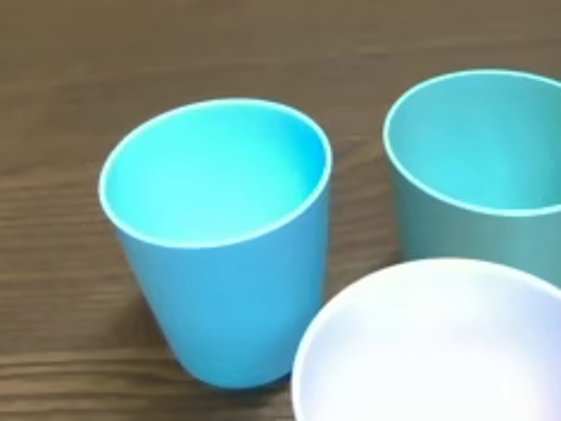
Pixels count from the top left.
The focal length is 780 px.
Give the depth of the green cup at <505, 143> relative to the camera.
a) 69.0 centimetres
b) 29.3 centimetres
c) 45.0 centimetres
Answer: b
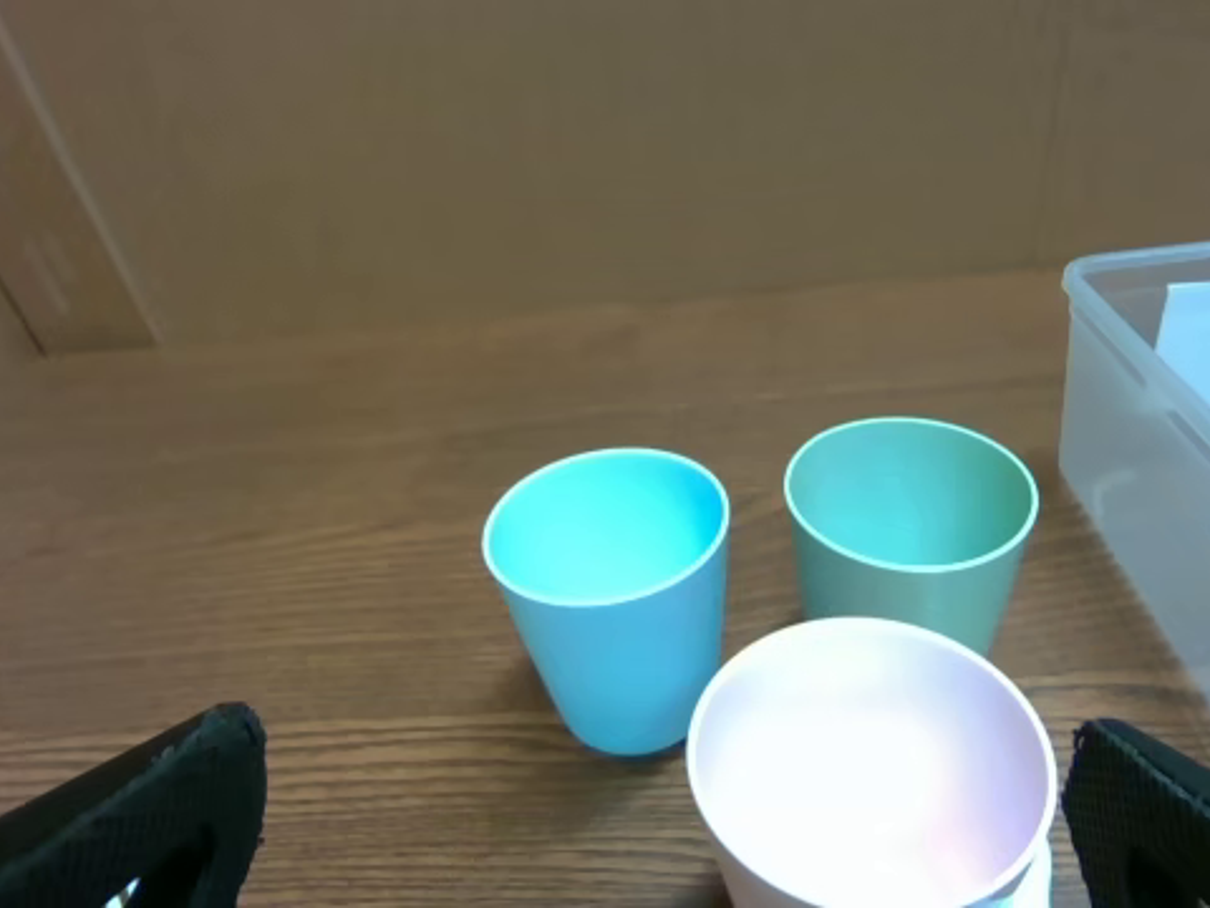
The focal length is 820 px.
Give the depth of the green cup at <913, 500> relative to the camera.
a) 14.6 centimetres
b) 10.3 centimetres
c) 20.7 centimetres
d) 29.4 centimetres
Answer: d
